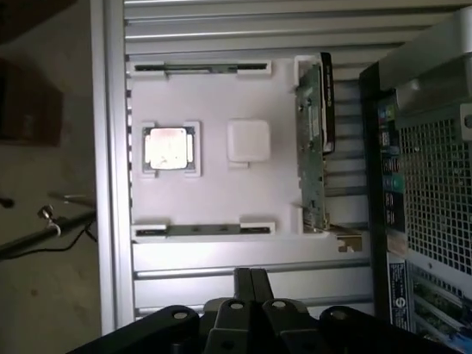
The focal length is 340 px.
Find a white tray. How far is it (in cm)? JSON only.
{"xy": [209, 190], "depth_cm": 36.2}
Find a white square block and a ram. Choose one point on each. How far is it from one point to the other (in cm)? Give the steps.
White square block: at (249, 141), depth ≈ 22.2 cm
Ram: at (217, 230), depth ≈ 34.9 cm
Difference across the image ≈ 9.1 cm
Depth difference = 34.9 - 22.2 = 12.7 cm
Straight-line distance = sqrt(difference across the image^2 + depth difference^2) = sqrt(9.1^2 + 12.7^2) = 15.6 cm
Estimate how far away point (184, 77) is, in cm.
36.8
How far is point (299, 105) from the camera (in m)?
0.349
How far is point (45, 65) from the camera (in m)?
1.251
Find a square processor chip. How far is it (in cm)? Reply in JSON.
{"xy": [167, 150], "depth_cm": 35.1}
